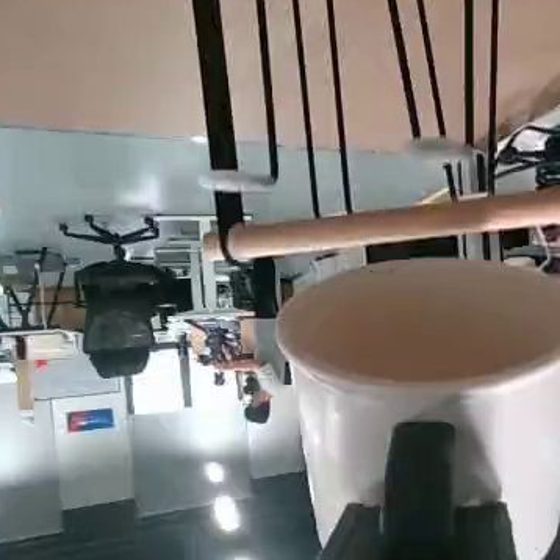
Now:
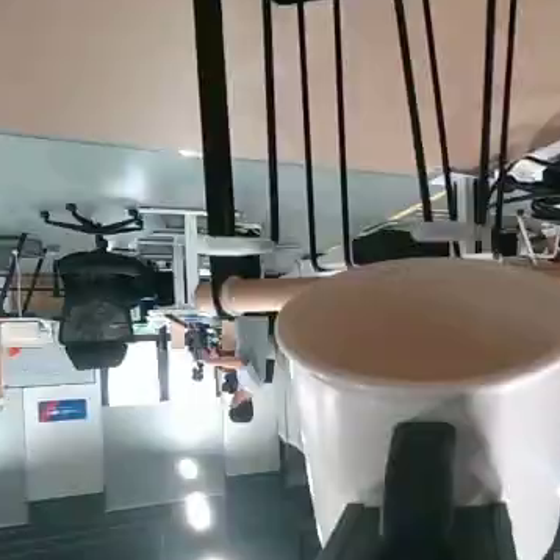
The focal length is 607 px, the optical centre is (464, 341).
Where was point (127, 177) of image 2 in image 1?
[141, 186]
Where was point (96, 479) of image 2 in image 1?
[126, 486]
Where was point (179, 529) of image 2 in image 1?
[208, 532]
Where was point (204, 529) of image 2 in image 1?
[232, 531]
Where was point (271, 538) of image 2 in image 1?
[298, 538]
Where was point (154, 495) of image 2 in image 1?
[182, 499]
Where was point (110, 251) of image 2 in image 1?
[128, 260]
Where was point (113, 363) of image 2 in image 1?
[136, 371]
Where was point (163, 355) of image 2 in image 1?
[185, 362]
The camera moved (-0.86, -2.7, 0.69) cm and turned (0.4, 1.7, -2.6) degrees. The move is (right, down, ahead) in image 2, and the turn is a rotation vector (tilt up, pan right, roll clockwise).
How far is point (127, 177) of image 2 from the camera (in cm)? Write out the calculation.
In image 1: (141, 186)
Lens distortion: small
With the camera's turn undone = (141, 186) rotated by (-0.4, -1.7, 2.6) degrees = (126, 173)
Parallax in y = 173 - 177 = -4 px, too small to triangulate
Estimated depth: about 346.3 cm
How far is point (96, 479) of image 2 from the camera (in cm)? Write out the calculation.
In image 1: (126, 486)
Lens distortion: small
With the camera's turn undone = (126, 486) rotated by (-0.4, -1.7, 2.6) degrees = (95, 477)
Parallax in y = 477 - 479 = -2 px, too small to triangulate
Estimated depth: about 678.4 cm
